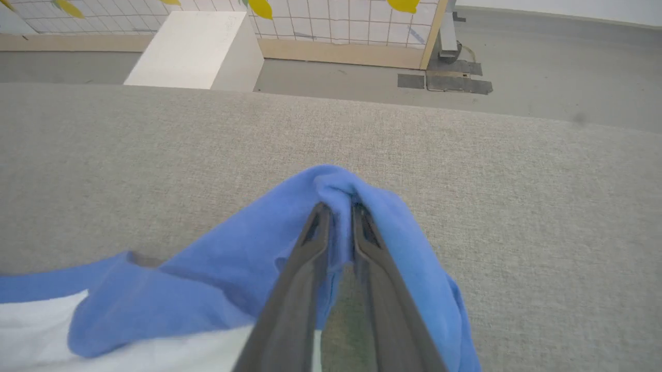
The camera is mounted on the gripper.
Pixel (472, 152) sits 19.1cm from the camera.
In the real scene, pixel (472, 152) and pixel (412, 80) are separated by 57.4cm, point to point.
Pixel (148, 260) sits 16.2cm from the camera.
In this image, the depth of pixel (601, 182) is roughly 17.8cm.
The estimated depth of pixel (479, 87) from the camera is 66.4cm.
